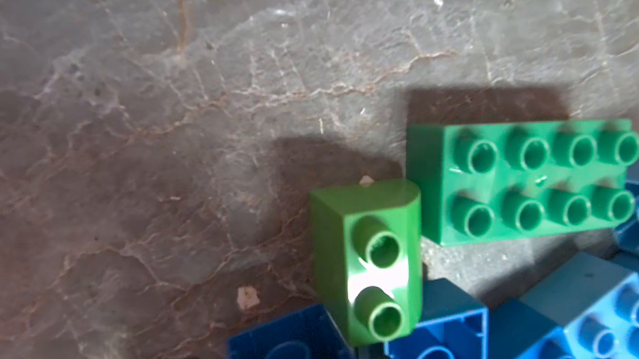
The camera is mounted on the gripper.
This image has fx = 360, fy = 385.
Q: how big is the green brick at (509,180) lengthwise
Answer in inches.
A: 2.6 inches.
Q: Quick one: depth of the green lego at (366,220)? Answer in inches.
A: 3.3 inches.
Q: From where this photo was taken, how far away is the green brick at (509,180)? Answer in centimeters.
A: 10.4 centimeters.
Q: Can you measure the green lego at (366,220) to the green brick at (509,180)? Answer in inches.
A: 2.0 inches.
